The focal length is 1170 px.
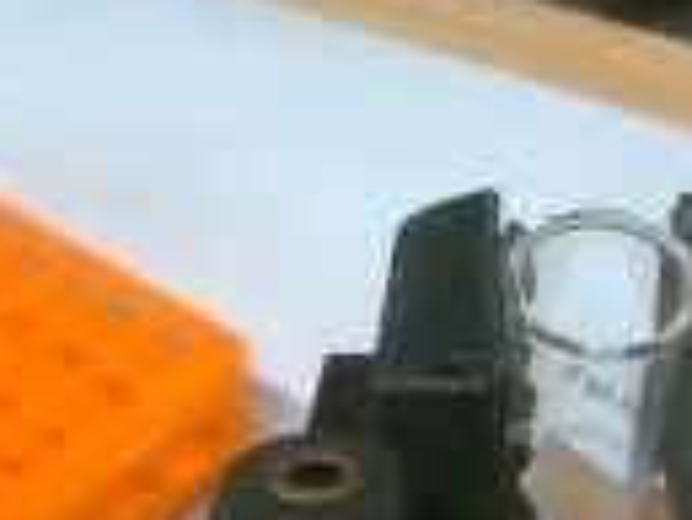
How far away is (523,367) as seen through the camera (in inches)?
3.00

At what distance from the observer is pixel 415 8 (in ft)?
2.03

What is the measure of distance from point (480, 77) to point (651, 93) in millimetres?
82

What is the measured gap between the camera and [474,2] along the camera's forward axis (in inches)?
24.27

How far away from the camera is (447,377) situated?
72 mm

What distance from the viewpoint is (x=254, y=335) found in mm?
404

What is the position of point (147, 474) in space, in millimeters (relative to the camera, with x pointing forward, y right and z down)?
(327, -53, 58)

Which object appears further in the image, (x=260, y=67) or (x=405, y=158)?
(x=260, y=67)

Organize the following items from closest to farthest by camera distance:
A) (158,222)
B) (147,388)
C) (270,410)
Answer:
1. (147,388)
2. (270,410)
3. (158,222)

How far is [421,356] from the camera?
0.07 metres

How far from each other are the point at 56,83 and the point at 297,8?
12.3 centimetres

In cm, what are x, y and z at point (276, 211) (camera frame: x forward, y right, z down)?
(45.8, -2.6, -1.9)

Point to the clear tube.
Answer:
(582, 479)

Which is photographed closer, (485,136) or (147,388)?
(147,388)

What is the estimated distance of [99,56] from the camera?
57.5 centimetres

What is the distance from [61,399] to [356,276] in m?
0.13

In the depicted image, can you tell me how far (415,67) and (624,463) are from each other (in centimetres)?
46.2

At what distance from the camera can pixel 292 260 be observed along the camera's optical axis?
1.420 ft
